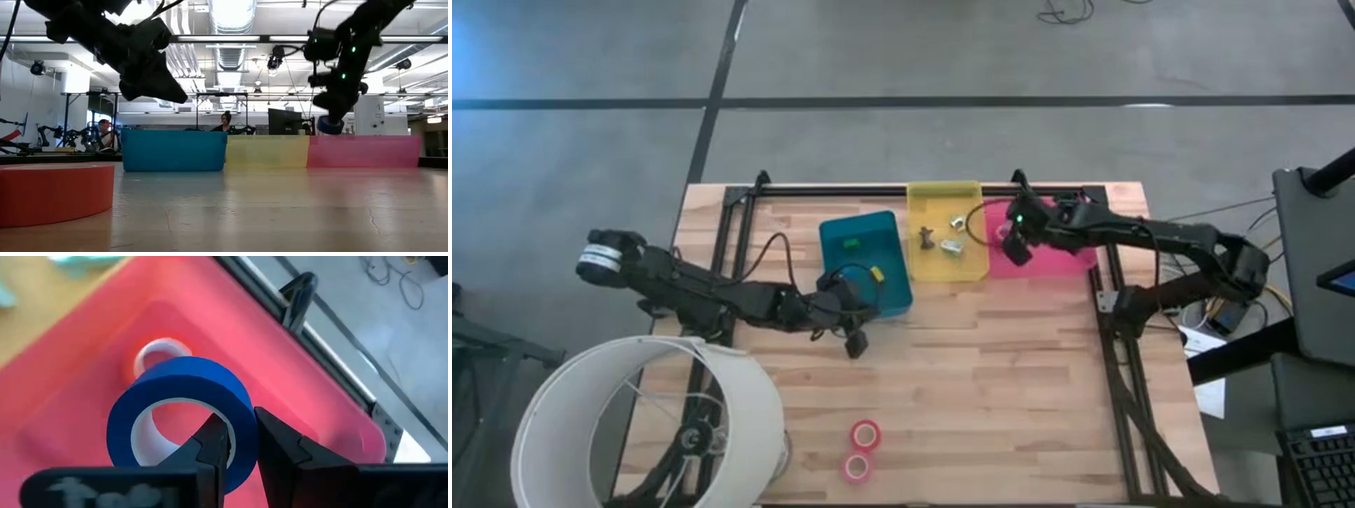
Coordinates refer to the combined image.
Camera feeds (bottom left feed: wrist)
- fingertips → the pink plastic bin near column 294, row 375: 16.8 centimeters.
